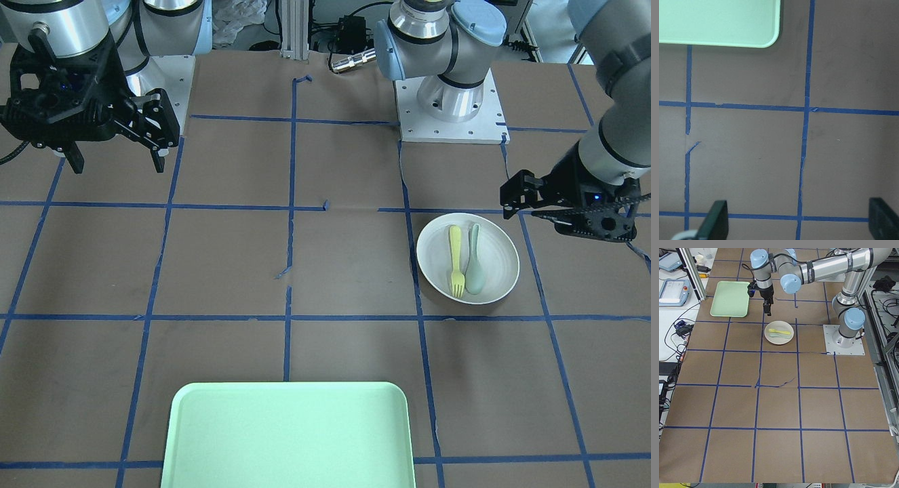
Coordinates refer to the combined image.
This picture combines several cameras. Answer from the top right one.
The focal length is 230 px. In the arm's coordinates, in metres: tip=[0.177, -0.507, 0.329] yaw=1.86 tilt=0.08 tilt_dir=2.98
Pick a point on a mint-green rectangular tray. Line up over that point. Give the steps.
Mint-green rectangular tray: pixel (693, 20)
Spot straight below the gripper: (781, 143)
Gap right in the image ≈ -0.169 m
Gap up in the image ≈ 0.250 m
Image right, in the arm's axes = (cos(yaw), sin(yaw)) = (cos(1.86), sin(1.86)) = (-0.285, 0.958)
Image up, in the arm's axes = (-sin(yaw), cos(yaw)) = (-0.958, -0.285)
Move = gap right × image right + gap up × image up = -0.169 × (-0.285, 0.958) + 0.250 × (-0.958, -0.285) = (-0.191, -0.233) m
Goal = tip + move = (0.177, -0.507) + (-0.191, -0.233) = (-0.014, -0.740) m
Length of the move = √((-0.191)² + (-0.233)²) = 0.301 m
Already lined up (within 0.02 m)? 0.301 ≥ 0.02, so no
